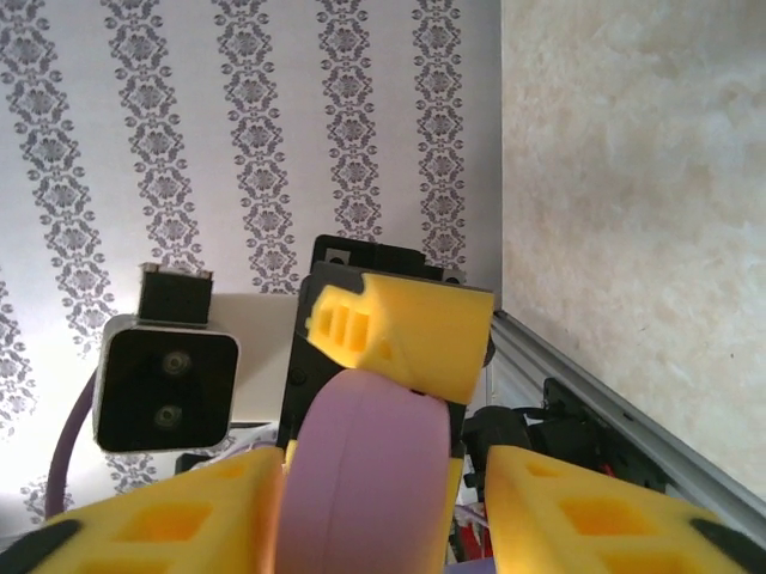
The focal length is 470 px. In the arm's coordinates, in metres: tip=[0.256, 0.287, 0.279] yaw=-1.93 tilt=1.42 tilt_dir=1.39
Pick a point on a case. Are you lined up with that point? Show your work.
Case: pixel (359, 477)
Going straight down, the gripper lands: right of the picture
Gap right in the picture ≈ 0.007 m, after correcting for the viewing angle (in raw pixels, the point is left of the landing spot)
Gap up in the picture ≈ 0.010 m
Picture right, in the arm's axes = (cos(yaw), sin(yaw)) = (cos(-1.93), sin(-1.93)) = (-0.352, -0.936)
Picture up, in the arm's axes = (-sin(yaw), cos(yaw)) = (0.936, -0.352)
Move = gap right × picture right + gap up × picture up = 0.007 × (-0.352, -0.936) + 0.010 × (0.936, -0.352) = (0.007, -0.010) m
New position = tip + move = (0.256, 0.287) + (0.007, -0.010) = (0.263, 0.277) m
Distance to move = √(0.007² + (-0.010)²) = 0.012 m
Lined up (within 0.02 m)? 0.012 < 0.02, so yes
